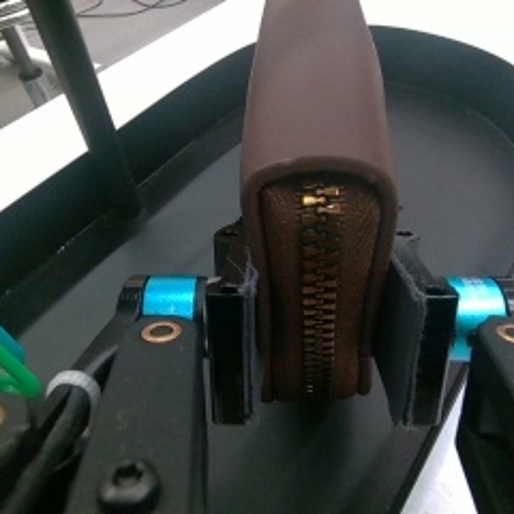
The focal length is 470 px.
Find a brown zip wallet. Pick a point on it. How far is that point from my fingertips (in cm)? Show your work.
Where the fingertips would meet: at (314, 282), depth ~ 11.2 cm
Brown zip wallet: at (318, 176), depth ~ 7.1 cm
Ahead = object depth - fingertip depth = 7.1 - 11.2 = -4.1 cm
Right of the fingertips ~ -0.3 cm
Down from the fingertips ~ -1.9 cm
Total distance = sqrt(ahead**2 + right**2 + down**2) = sqrt((-4.1)**2 + (-0.3)**2 + (-1.9)**2) = 4.5 cm
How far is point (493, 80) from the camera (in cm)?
20.3
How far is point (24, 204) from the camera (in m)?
0.162
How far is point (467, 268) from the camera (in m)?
0.166
